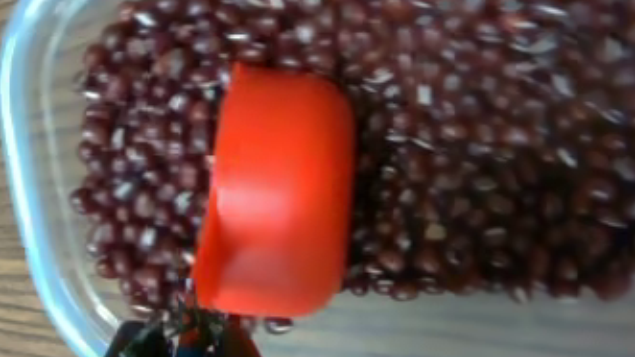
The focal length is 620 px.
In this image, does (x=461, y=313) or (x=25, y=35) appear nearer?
(x=25, y=35)

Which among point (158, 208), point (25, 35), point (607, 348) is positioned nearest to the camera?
point (25, 35)

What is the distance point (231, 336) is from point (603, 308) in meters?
0.138

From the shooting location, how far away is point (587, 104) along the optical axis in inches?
5.69

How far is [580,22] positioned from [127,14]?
105mm

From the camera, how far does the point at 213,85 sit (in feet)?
0.511

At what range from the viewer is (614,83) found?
14.2cm

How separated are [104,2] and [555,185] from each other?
0.375ft

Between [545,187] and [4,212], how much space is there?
8.01 inches

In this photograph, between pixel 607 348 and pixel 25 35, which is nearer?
pixel 25 35

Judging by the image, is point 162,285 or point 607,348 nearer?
point 162,285

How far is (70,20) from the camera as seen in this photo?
0.144 metres

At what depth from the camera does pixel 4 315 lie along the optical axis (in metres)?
0.257

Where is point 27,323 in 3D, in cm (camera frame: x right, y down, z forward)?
(-12.4, 6.3, 25.5)

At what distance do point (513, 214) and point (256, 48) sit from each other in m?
0.072

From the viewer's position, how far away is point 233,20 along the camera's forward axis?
0.154 metres

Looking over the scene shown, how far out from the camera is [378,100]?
0.499 ft

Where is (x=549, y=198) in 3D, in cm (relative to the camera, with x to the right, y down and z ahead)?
(5.1, 0.4, 15.2)

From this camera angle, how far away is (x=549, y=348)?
0.199 metres

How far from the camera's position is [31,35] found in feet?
0.456

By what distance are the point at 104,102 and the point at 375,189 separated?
2.94 inches

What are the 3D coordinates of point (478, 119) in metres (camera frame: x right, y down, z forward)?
(0.036, -0.014, 0.149)

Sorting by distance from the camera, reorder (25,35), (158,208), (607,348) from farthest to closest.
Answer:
1. (607,348)
2. (158,208)
3. (25,35)
